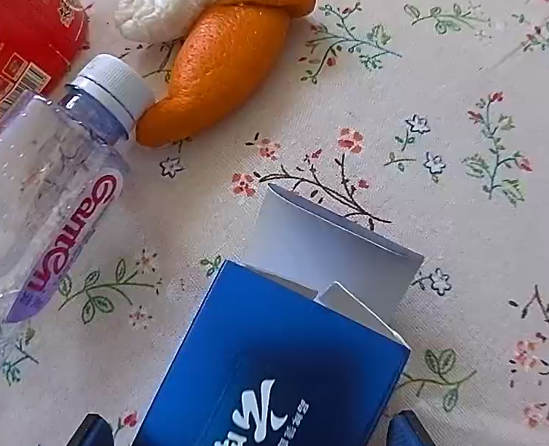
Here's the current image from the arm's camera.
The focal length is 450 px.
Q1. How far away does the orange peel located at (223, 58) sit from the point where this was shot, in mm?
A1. I'd say 171 millimetres.

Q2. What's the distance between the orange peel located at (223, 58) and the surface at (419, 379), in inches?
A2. Estimated: 5.6 inches.

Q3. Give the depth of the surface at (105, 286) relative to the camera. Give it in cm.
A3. It's 16.6 centimetres away.

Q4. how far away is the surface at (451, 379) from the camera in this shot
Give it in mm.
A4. The depth is 143 millimetres.

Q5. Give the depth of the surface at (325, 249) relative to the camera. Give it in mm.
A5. The depth is 136 millimetres.

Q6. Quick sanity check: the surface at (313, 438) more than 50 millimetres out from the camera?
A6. Yes.

